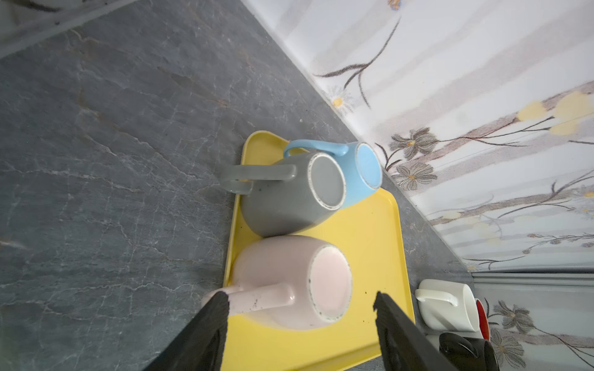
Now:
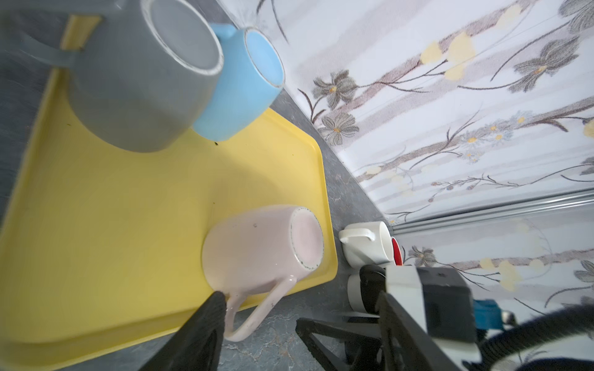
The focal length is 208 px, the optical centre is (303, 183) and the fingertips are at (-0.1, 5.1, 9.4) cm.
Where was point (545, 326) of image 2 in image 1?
out of view
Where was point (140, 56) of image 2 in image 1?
[302, 205]
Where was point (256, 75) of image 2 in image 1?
[364, 187]
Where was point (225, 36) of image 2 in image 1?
[340, 154]
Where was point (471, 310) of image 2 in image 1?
out of view
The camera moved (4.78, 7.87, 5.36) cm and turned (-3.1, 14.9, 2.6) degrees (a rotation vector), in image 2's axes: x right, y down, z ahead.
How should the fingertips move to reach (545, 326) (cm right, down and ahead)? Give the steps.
In image 1: out of view, so can't triangulate
Depth by eye ~ 10.8 cm
Right of the camera ~ 12.6 cm
Down from the camera ~ 7.0 cm
From the fingertips = (right, down, depth) - fingertips = (12.6, 7.0, 10.8) - (-0.1, 5.1, 9.4) = (12.7, 1.9, 1.4) cm
Between the fingers? no
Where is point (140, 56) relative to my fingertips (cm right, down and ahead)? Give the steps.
In image 1: (302, 205)
Lens distortion: small
With the camera's turn undone = (302, 205) rotated by (3.1, -14.9, -2.6) degrees = (248, 195)
Shift in y = 195 - 56 = 139 px
Pixels from centre = 195 - 183 = 12 px
Depth = (focal length * move down - pixels from centre * move ahead) / shift = (208 * 7.87 - 12 * 5.36) / 139 = (1636.96 - 64.32) / 139 = 1572.64 / 139 = 11.3 cm
Right of the camera ~ -8.9 cm
Down from the camera ~ -6.5 cm
From the fingertips = (right, down, depth) - fingertips = (-8.9, -6.5, 11.3) - (-0.1, 5.1, 9.4) = (-8.8, -11.6, 1.9) cm
Between the fingers? no
